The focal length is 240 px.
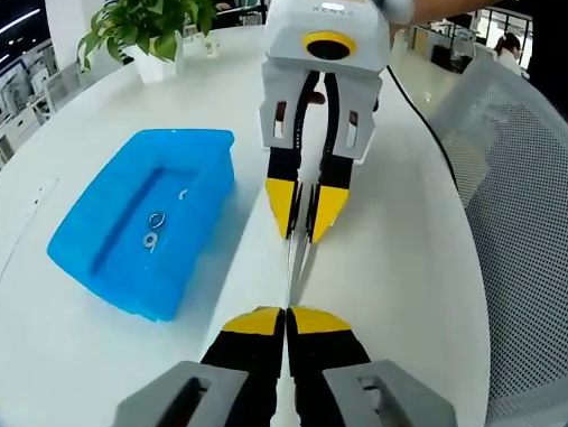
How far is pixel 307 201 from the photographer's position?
215mm

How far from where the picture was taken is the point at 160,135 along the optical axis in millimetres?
214

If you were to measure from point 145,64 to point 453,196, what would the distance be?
720 millimetres

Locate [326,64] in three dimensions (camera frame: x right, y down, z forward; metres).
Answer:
(0.027, -0.092, 0.124)

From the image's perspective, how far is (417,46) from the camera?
349.5cm

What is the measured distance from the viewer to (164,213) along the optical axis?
0.675 ft

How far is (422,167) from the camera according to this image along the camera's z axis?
24.4cm

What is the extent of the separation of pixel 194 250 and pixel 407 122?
340 mm

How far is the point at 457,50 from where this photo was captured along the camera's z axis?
2956mm

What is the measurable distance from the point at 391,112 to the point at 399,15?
0.279 meters

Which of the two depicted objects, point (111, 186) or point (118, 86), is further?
point (118, 86)

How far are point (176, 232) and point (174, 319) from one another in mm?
66

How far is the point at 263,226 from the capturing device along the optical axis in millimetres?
198

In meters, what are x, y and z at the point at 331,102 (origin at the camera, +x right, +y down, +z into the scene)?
(0.034, -0.080, 0.156)

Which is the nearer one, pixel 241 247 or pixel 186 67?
pixel 241 247

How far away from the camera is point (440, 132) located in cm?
29.8

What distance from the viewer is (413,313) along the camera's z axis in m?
0.143

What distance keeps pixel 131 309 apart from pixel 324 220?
0.140 meters

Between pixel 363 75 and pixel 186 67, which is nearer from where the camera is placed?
pixel 363 75

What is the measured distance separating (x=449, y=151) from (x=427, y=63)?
16.531ft

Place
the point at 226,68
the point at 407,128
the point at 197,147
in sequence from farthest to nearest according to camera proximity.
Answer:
the point at 226,68, the point at 407,128, the point at 197,147

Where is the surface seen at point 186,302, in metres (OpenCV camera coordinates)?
(-0.072, 0.066, 0.156)

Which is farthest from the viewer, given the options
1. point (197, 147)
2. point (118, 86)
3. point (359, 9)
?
point (118, 86)
